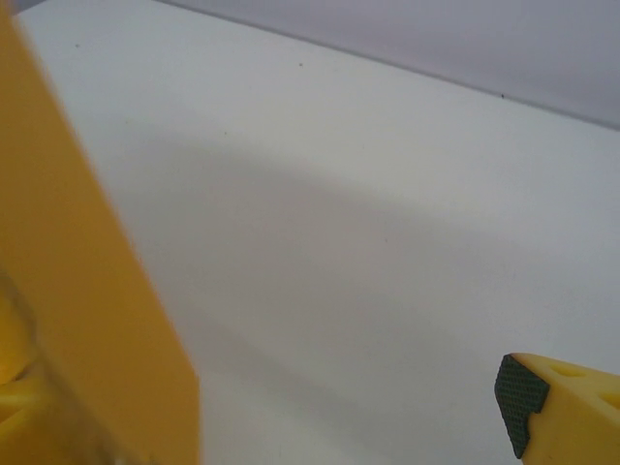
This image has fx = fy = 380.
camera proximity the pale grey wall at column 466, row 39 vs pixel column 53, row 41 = The pale grey wall at column 466, row 39.
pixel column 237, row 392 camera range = 9 in.
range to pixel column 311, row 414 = 9 in.
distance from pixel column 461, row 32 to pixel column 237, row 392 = 16 in.
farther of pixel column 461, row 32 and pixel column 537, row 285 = Pixel column 461, row 32.
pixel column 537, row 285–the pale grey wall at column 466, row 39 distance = 11 in.
